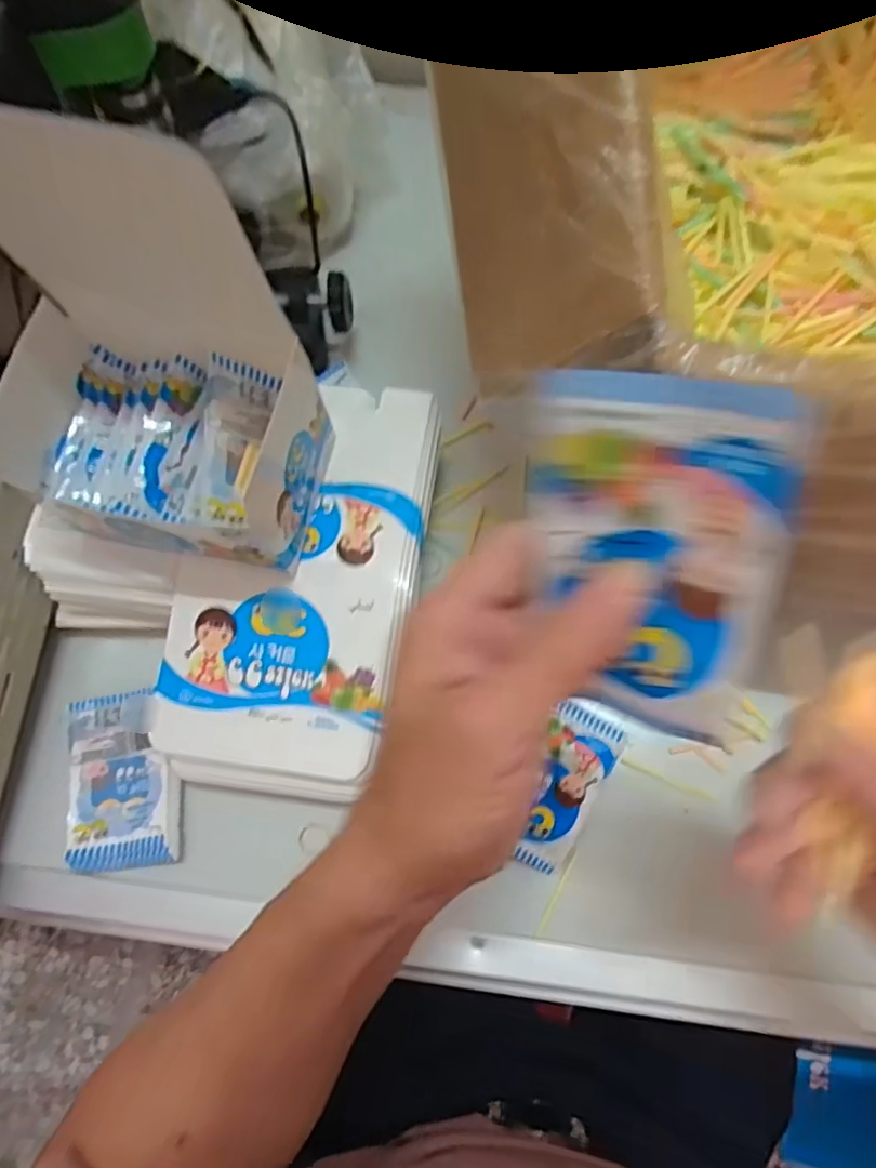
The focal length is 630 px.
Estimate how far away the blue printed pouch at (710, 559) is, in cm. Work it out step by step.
Endpoints: (677, 375), (677, 737)
Real span ~ 10.1 cm
Span in the image = 737 - 375 = 362 px
Depth = focal length * real span / span in the image = 630 * 10.1 / 362 = 17.6 cm
